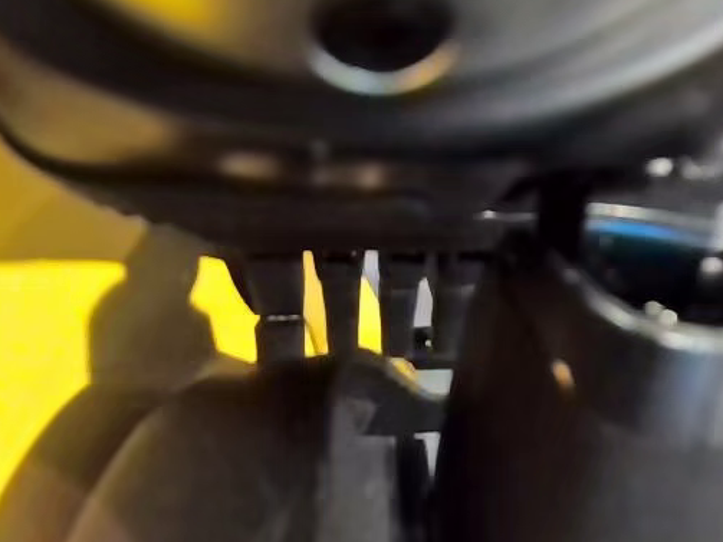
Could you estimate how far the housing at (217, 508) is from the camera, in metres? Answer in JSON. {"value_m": 0.063}
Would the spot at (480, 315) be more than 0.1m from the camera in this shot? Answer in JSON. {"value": false}
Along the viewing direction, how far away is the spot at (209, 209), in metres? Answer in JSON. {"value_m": 0.066}
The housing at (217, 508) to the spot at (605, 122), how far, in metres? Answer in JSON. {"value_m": 0.074}
